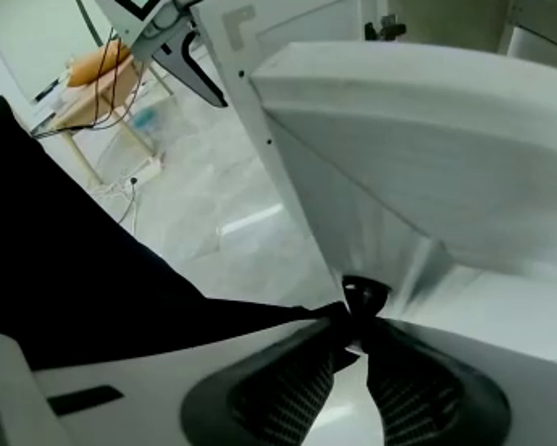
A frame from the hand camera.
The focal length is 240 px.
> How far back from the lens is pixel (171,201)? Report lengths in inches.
48.3 inches
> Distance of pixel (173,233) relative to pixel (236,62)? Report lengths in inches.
38.1 inches
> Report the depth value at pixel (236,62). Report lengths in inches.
9.8 inches
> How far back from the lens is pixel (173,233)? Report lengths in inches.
43.2 inches
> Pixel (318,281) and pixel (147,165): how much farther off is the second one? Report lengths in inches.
30.2 inches
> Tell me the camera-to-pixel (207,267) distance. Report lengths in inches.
36.3 inches
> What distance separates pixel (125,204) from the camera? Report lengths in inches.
54.9 inches
